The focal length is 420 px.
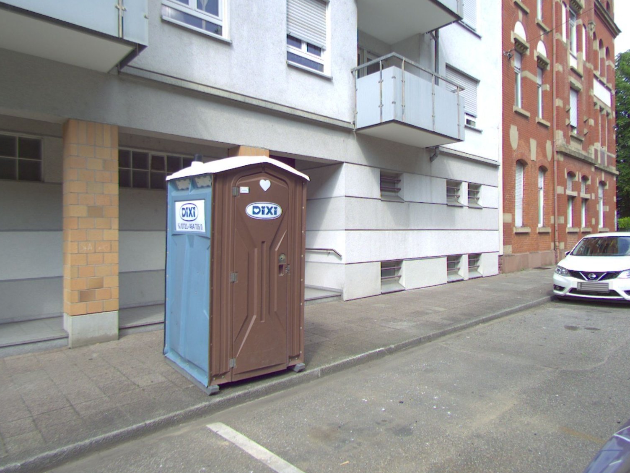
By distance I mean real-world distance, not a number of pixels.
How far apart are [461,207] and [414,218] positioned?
2450 millimetres

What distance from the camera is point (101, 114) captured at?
5.36 metres

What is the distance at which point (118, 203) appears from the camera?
5518 millimetres

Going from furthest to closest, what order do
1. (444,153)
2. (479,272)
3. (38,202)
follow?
1. (479,272)
2. (444,153)
3. (38,202)

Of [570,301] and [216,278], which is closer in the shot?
[216,278]

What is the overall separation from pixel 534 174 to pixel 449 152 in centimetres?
615

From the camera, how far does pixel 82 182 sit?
522 cm

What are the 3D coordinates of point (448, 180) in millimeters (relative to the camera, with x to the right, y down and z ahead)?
(3772, -1533, 12004)

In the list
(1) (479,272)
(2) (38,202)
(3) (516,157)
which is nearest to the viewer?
(2) (38,202)

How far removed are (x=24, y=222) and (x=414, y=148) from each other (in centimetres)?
844

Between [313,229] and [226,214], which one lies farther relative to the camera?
[313,229]

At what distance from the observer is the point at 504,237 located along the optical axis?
1410cm

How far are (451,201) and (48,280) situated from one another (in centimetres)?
980

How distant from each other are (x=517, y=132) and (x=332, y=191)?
30.2ft

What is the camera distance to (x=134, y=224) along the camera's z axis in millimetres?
6956

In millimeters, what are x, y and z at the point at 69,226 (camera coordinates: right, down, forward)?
(-3123, -116, 5135)

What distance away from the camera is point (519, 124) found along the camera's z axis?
1488cm

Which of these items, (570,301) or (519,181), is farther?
(519,181)

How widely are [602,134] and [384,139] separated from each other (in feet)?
62.4

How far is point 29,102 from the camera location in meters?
4.78

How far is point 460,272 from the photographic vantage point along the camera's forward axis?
12.4 meters

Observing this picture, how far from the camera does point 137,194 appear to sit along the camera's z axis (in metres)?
6.95

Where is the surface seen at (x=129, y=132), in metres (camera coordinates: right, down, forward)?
(-2.84, -1.53, 6.21)
